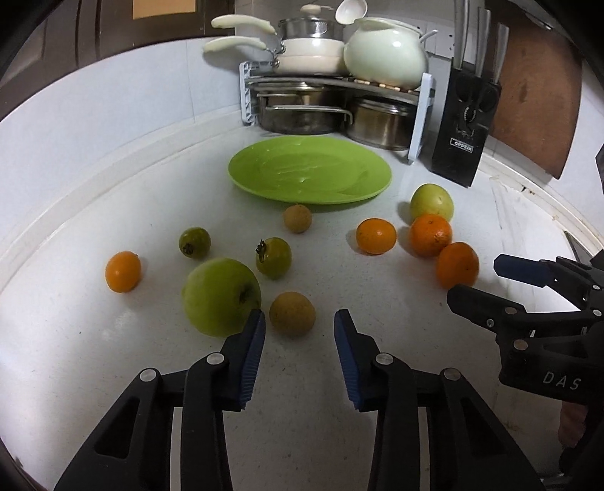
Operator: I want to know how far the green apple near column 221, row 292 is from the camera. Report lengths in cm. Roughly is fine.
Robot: 12 cm
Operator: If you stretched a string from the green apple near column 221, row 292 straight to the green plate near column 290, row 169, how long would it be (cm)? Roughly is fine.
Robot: 23 cm
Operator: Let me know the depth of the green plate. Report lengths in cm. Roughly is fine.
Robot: 31 cm
